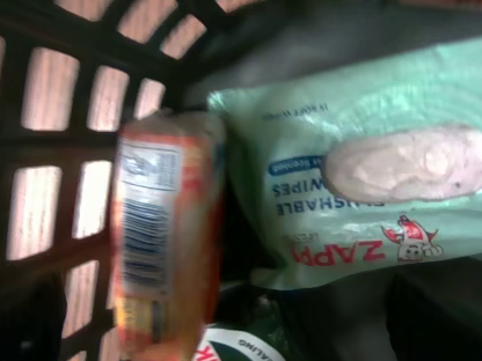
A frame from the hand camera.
Query: If the gripper wants to steer clear of the barcode at column 145, row 216, which way should it move laterally?
Result: Right.
Query: gripper needs to back off from the barcode at column 145, row 216 — up or down in the frame?
Result: Down.
